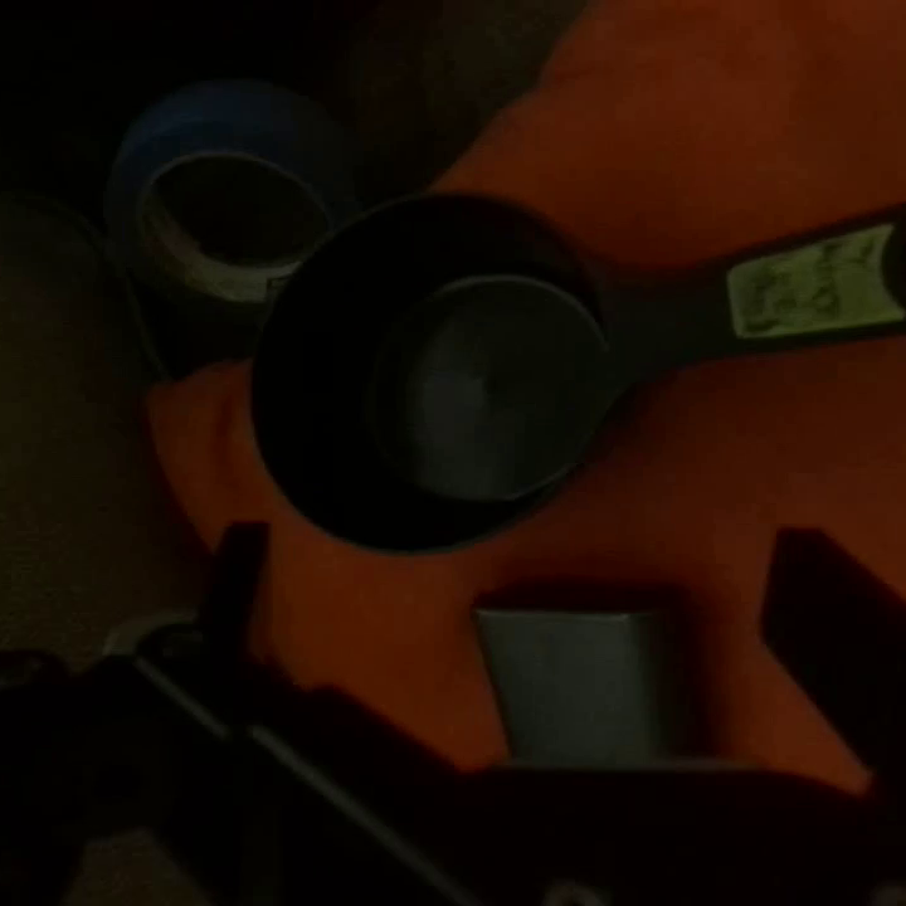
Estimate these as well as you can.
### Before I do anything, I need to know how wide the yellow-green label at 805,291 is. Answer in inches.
0.6 in

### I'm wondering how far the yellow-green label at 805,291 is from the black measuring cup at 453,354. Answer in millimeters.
95 mm

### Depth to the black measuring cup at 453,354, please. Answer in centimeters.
24.0 cm

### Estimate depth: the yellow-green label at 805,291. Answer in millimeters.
159 mm

